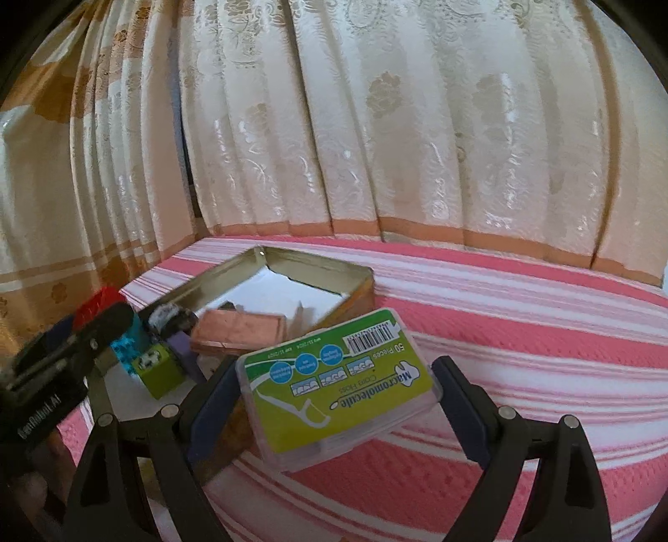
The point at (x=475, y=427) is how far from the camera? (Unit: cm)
7 cm

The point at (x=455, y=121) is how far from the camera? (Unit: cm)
30 cm

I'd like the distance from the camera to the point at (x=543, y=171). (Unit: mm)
266 mm

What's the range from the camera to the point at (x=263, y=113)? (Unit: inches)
16 in

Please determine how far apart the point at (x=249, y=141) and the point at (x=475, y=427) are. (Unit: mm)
560 mm

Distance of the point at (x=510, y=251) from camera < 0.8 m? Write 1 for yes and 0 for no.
1

